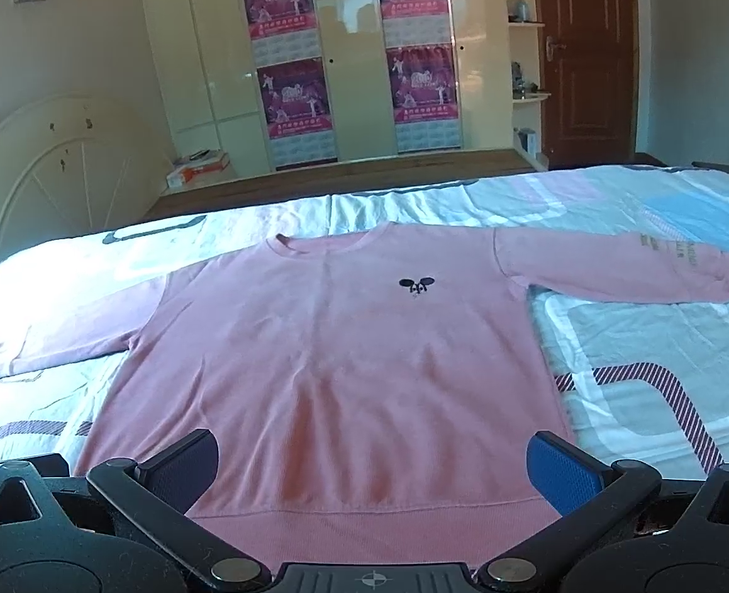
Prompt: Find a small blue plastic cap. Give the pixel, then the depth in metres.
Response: This image doesn't seem to have a small blue plastic cap in it.

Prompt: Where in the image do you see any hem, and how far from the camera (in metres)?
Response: (374, 527), 0.31 m

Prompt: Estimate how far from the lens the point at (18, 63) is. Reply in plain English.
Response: Roughly 1.24 m from the viewpoint.

